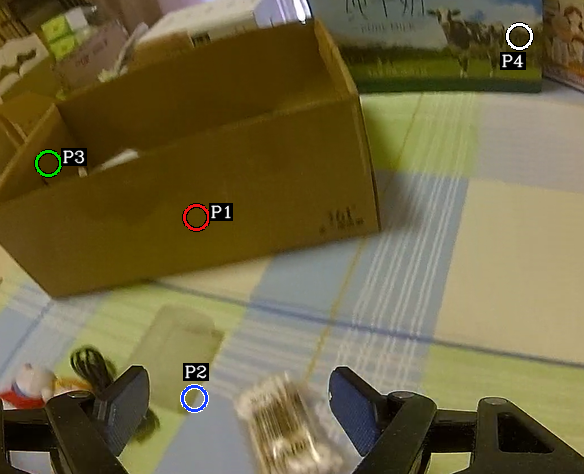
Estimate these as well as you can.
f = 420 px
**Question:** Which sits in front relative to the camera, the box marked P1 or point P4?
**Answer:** box marked P1

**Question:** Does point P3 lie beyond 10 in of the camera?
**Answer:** yes

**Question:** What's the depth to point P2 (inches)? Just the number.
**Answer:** 11

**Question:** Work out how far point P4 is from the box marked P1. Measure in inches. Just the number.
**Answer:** 16

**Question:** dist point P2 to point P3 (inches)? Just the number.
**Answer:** 12

